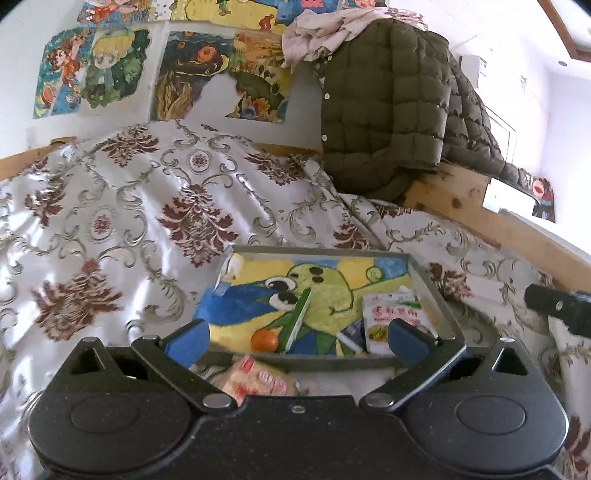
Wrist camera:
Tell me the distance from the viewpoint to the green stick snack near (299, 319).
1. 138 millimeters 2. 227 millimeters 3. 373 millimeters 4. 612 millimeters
3
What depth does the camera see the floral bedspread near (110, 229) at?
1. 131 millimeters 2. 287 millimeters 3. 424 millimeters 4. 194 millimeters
3
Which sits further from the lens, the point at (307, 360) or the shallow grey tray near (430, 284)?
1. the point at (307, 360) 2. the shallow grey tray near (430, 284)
2
